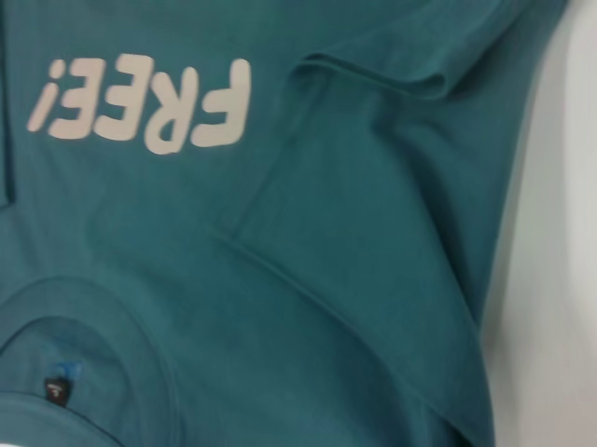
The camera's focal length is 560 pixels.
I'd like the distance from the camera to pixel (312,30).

285mm, roughly.

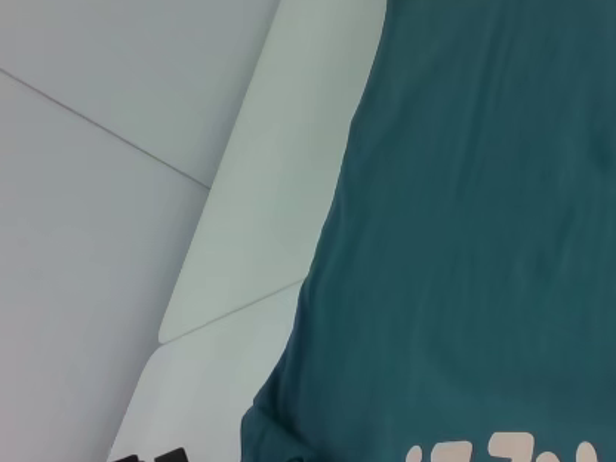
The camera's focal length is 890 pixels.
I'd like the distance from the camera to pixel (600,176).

450mm, roughly.

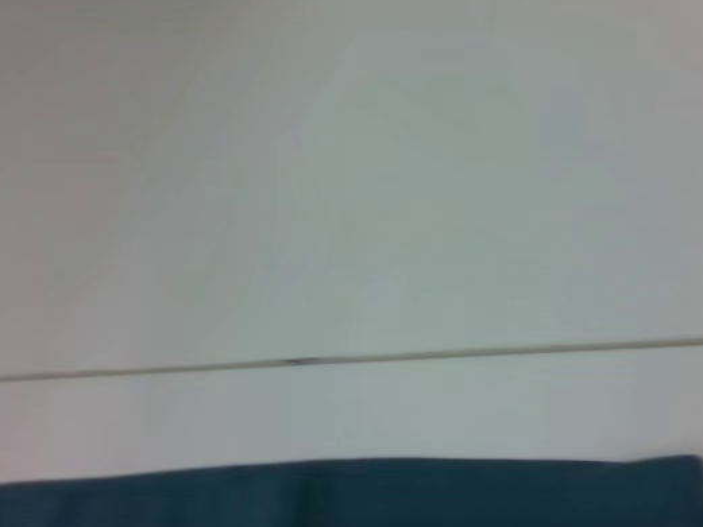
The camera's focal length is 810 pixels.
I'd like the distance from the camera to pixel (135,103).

566mm, roughly.

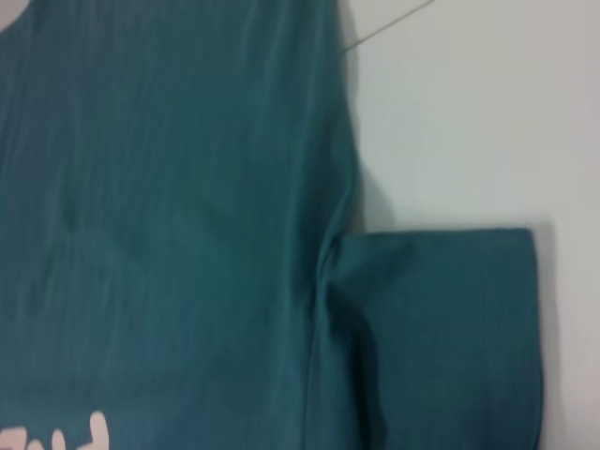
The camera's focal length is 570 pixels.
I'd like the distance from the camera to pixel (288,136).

320mm, roughly.

